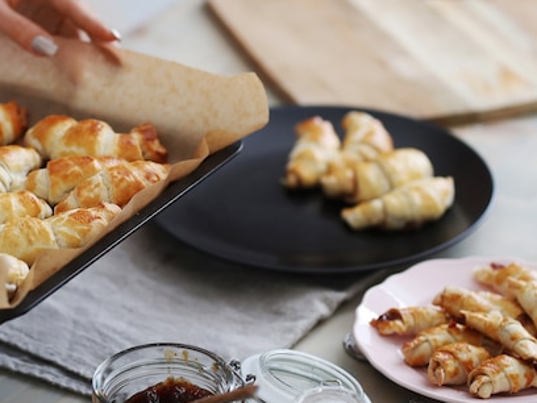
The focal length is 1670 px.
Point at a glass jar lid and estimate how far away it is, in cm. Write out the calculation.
Location: (291, 381)
Edges: (245, 376), (352, 376)
Size in pixels = 352 - 245 = 107 px
Actual size ≈ 7.9 cm
Distance = focal length · actual size / size in pixels = 1670 · 7.9 / 107 = 123.3 cm
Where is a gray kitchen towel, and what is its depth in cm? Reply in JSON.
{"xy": [142, 311], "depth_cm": 142.2}
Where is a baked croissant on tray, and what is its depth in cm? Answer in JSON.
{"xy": [42, 232], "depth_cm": 125.2}
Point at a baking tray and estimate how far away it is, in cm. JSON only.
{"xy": [37, 291], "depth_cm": 115.8}
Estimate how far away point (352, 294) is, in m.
1.422
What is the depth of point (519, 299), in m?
1.323
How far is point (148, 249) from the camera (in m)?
1.521
